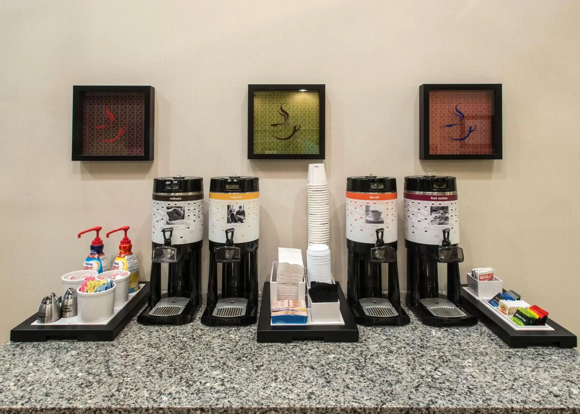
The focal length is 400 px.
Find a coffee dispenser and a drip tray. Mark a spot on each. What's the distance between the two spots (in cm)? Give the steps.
Coffee dispenser: at (232, 251), depth ~ 144.6 cm
Drip tray: at (442, 308), depth ~ 155.8 cm
Offset across the image ~ 82.6 cm
Depth offset = 155.8 - 144.6 = 11.2 cm
Straight-line distance = sqrt(offset across the image**2 + depth offset**2) = sqrt(82.6**2 + 11.2**2) = 83.4 cm
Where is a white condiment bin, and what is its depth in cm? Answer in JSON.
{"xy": [323, 310], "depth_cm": 139.4}
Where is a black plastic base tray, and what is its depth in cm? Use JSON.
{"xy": [82, 329], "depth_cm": 135.2}
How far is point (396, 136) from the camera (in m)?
1.813
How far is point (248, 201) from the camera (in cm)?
154.8
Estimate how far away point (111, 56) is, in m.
1.797
